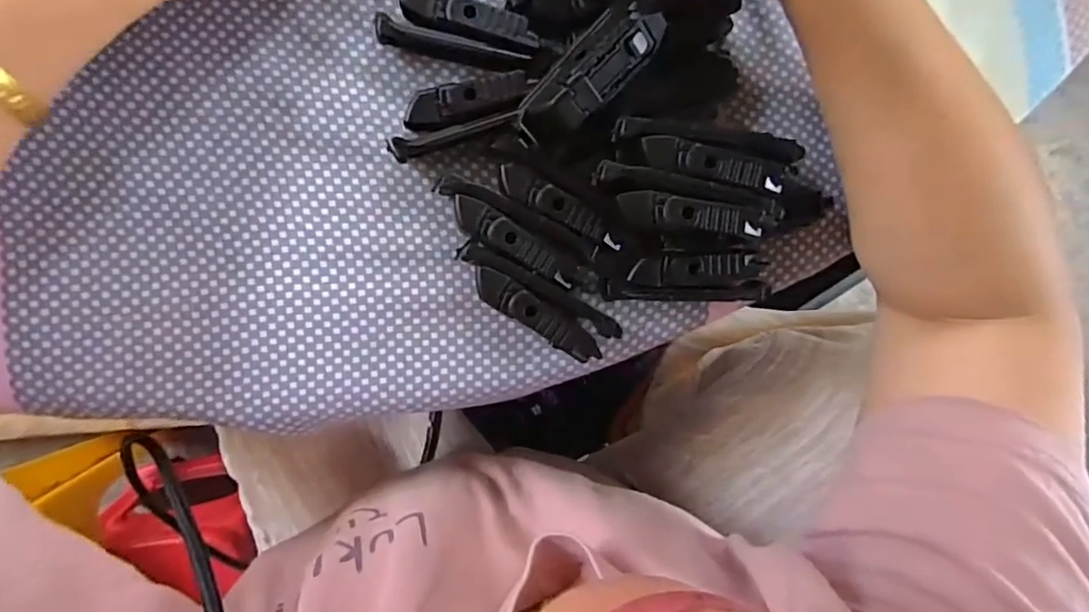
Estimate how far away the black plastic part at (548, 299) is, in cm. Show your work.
Endpoints: (464, 246), (619, 338)
Real size ≈ 8.1 cm
Size in pixels = √((619 − 464)² + (338 − 246)²) = 180 px
Focal length ≈ 590 px
Depth = focal length × real size ÷ size in pixels = 590 × 8.1 ÷ 180 = 26.6 cm
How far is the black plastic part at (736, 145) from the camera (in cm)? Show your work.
Endpoints: (614, 129), (790, 169)
Real size ≈ 7.5 cm
Size in pixels = √((790 − 614)² + (169 − 129)²) = 180 px
Depth = focal length × real size ÷ size in pixels = 590 × 7.5 ÷ 180 = 24.6 cm
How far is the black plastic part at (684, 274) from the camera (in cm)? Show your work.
Endpoints: (600, 287), (768, 284)
Real size ≈ 7.8 cm
Size in pixels = √((768 − 600)² + (287 − 284)²) = 168 px
Depth = focal length × real size ÷ size in pixels = 590 × 7.8 ÷ 168 = 27.4 cm
